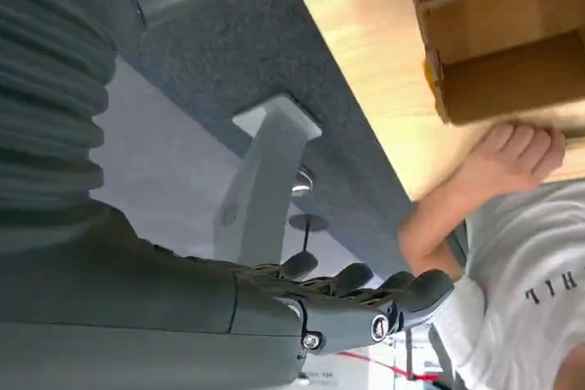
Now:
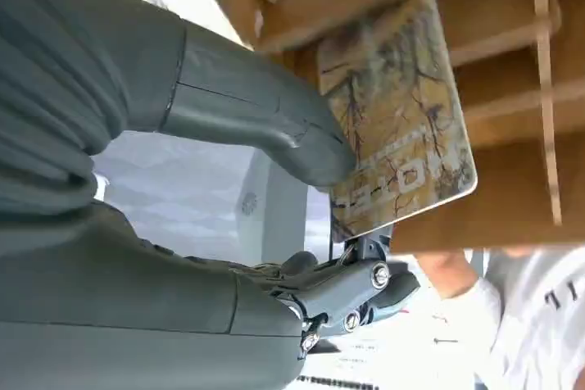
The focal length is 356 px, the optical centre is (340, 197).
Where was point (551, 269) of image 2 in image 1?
[532, 268]
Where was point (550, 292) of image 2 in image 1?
[530, 290]
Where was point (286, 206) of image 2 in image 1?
[268, 217]
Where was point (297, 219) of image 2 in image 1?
[277, 231]
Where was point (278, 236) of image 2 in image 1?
[257, 245]
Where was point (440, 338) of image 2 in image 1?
out of view
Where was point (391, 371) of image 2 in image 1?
out of view
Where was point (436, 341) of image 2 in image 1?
out of view
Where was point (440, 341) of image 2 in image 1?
out of view
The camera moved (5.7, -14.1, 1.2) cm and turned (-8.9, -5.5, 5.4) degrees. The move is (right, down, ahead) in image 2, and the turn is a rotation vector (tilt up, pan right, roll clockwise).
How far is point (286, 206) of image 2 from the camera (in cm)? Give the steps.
Match in image 1: (268, 217)
Lens distortion: small
Corrected for the turn = (268, 217) rotated by (8.9, 5.5, -5.4) degrees = (302, 167)
Disparity in y = 167 - 206 = -39 px
Pixels from centre = 167 - 197 = -30 px
Depth = (focal length * move down - pixels from centre * move ahead) / disparity = (356 * (-14.1) - (-30) * 1.2) / (-39) = (-5019.6 - (-36)) / (-39) = -4983.6 / (-39) = 127.8 cm
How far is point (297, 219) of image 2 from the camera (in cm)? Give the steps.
Match in image 1: (277, 231)
Lens distortion: small
Corrected for the turn = (277, 231) rotated by (8.9, 5.5, -5.4) degrees = (313, 180)
Disparity in y = 180 - 219 = -39 px
Pixels from centre = 180 - 197 = -17 px
Depth = (focal length * move down - pixels from centre * move ahead) / disparity = (356 * (-14.1) - (-17) * 1.2) / (-39) = (-5019.6 - (-20.4)) / (-39) = -4999.2 / (-39) = 128.2 cm
